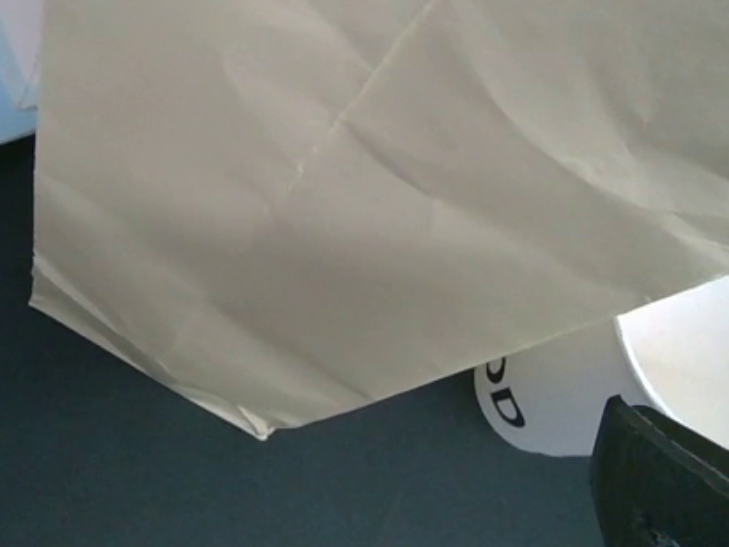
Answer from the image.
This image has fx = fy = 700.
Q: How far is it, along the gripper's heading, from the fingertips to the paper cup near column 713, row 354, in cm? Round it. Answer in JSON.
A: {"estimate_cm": 15}
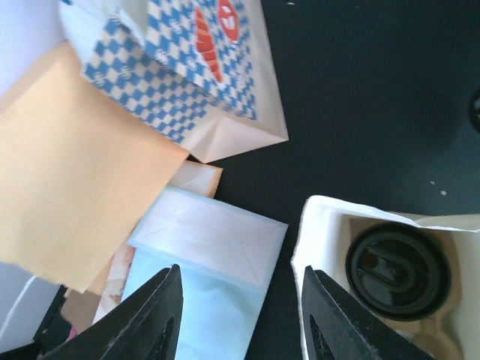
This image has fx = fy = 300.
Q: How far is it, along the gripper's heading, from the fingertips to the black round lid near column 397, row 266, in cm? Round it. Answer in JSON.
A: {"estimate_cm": 14}
